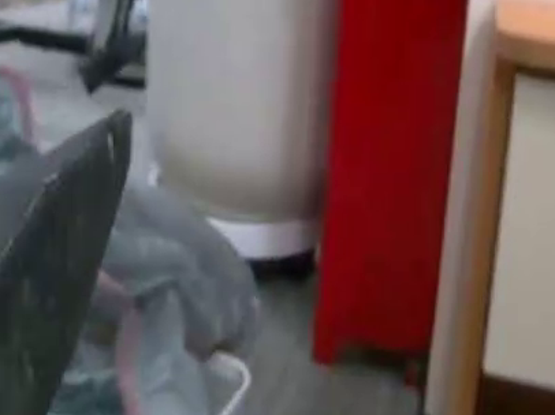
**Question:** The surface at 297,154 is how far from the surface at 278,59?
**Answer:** ~12.2 cm

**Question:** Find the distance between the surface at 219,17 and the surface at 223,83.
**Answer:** ~7.5 cm

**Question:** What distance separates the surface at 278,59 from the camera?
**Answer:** ~98.8 cm

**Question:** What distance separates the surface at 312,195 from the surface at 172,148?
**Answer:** ~22.8 cm

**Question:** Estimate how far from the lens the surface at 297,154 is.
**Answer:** ~104.5 cm

